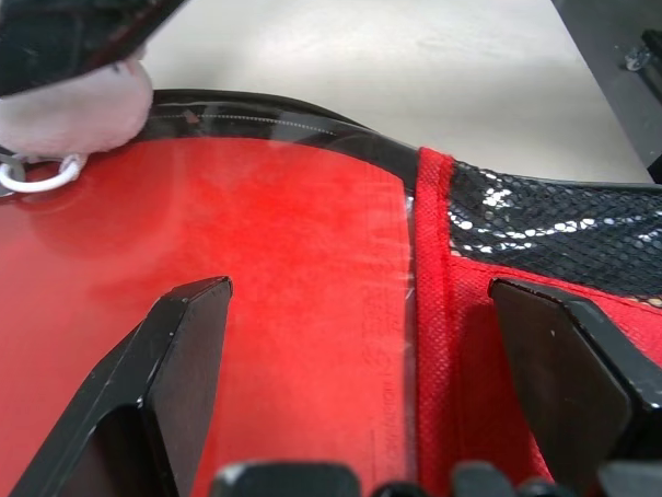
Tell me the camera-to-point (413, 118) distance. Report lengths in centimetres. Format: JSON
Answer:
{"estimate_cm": 20.1}
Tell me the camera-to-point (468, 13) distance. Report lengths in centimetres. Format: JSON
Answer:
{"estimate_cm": 26.3}
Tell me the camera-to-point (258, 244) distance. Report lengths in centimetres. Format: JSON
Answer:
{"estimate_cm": 12.8}
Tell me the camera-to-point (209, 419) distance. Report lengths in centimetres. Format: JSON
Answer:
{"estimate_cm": 8.1}
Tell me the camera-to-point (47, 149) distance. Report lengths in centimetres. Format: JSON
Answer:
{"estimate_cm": 13.3}
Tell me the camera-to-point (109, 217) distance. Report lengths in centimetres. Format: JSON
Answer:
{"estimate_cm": 13.5}
